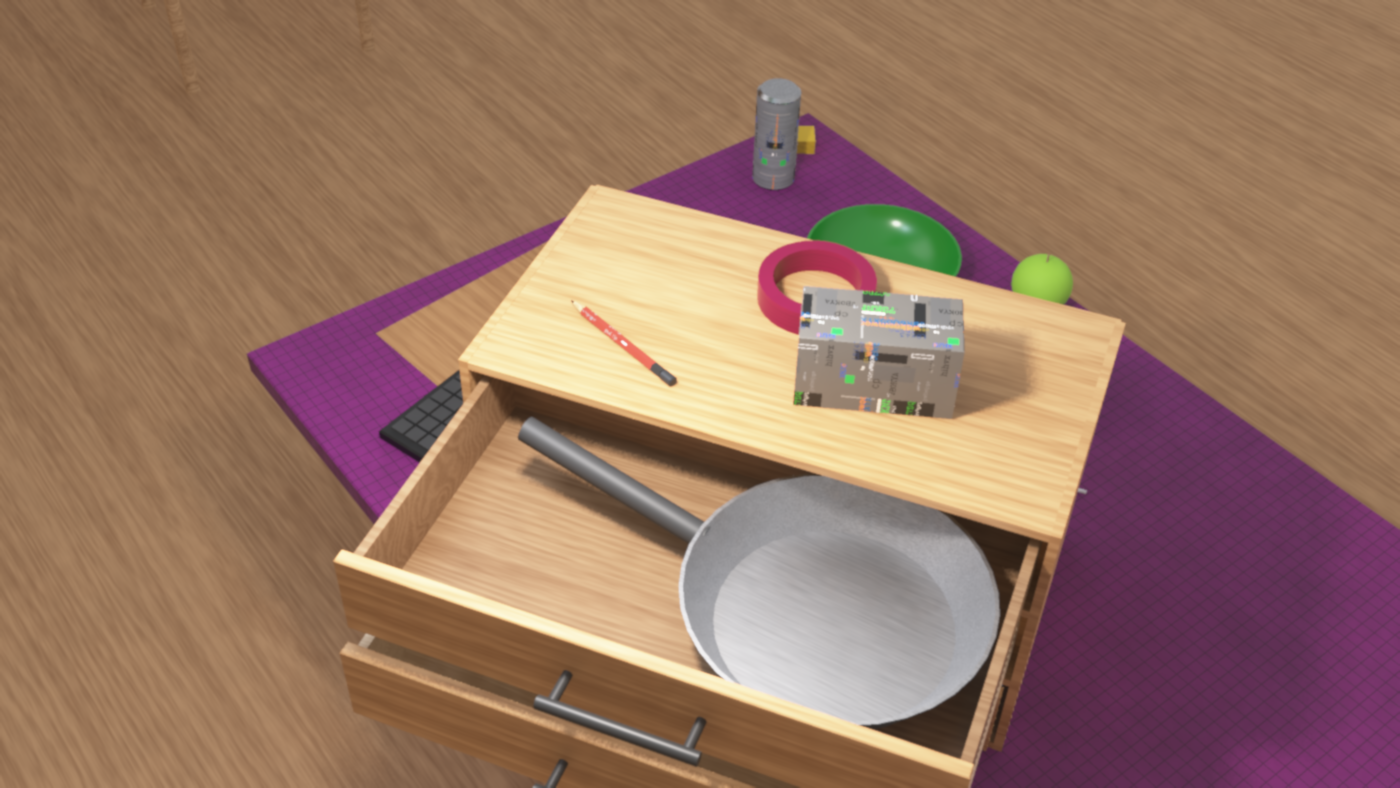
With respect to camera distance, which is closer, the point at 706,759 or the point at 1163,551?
the point at 706,759

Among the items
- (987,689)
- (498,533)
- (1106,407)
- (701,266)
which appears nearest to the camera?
(987,689)

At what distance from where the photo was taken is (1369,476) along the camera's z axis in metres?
2.44

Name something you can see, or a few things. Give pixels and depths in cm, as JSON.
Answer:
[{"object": "pencil", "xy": [626, 344], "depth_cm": 125.8}]

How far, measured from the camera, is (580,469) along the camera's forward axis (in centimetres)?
120.8

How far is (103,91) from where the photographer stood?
124.57 inches

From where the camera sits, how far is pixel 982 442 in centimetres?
119.7

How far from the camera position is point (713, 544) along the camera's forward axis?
1.19 meters

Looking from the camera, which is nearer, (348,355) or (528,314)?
(528,314)

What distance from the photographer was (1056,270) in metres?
1.71

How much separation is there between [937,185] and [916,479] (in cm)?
190.4

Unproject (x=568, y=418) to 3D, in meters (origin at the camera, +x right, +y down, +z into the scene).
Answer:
(-0.114, 0.021, 1.325)

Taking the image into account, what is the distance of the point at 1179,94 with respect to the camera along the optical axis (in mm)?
3241

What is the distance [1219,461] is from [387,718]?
0.89 m

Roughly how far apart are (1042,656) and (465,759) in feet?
3.04

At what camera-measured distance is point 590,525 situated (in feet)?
4.08

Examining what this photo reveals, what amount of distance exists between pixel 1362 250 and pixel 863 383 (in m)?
2.02

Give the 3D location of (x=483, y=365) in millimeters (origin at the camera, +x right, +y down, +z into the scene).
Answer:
(-177, -23, 1249)
